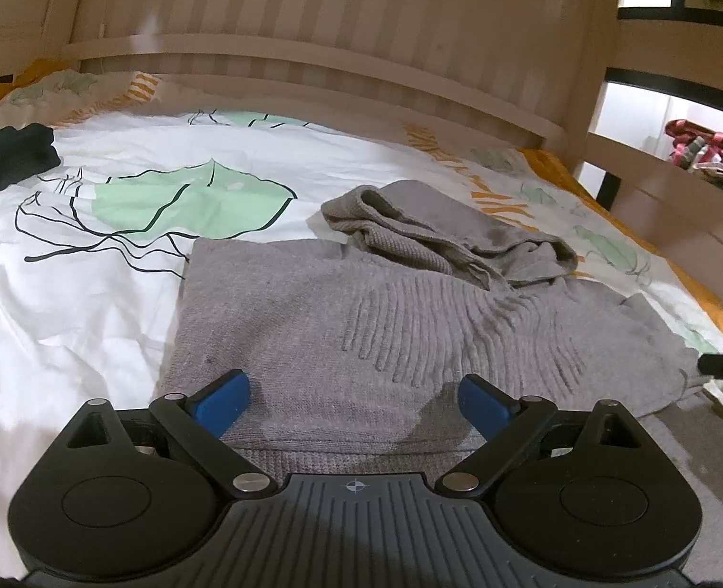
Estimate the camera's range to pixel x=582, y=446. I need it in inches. Looks like 2.5 inches.
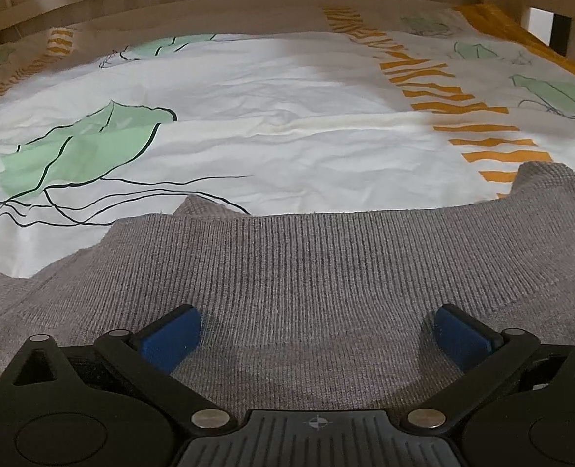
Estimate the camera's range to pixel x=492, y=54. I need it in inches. Looks like 23.7 inches.
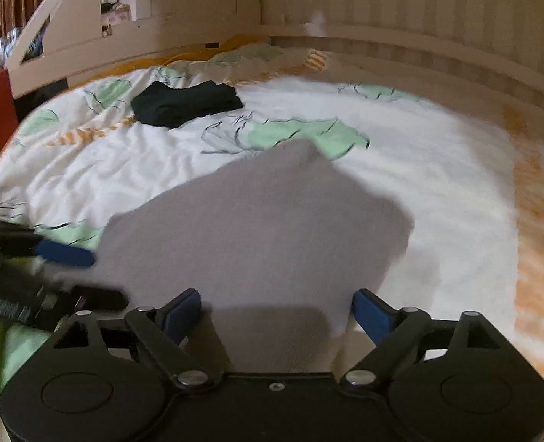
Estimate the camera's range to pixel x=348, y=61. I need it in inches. Looks like 42.3 inches.
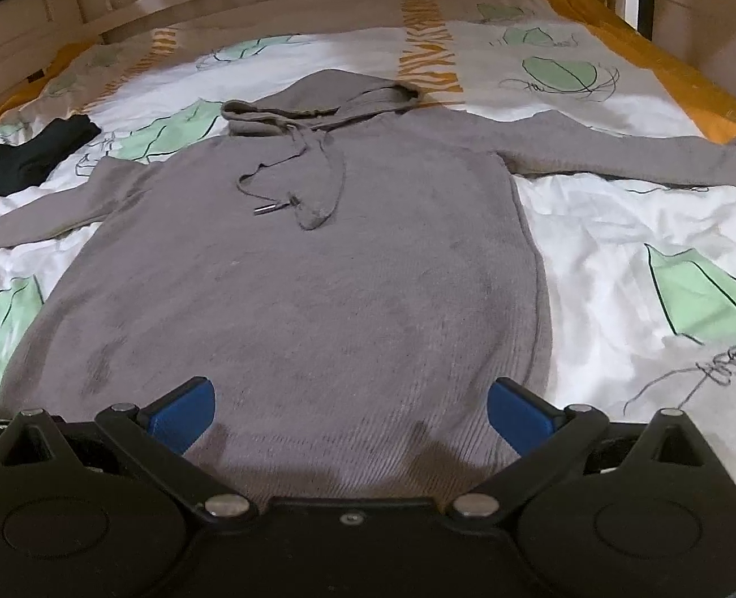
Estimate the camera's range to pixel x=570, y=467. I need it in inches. Looks like 2.7 inches.
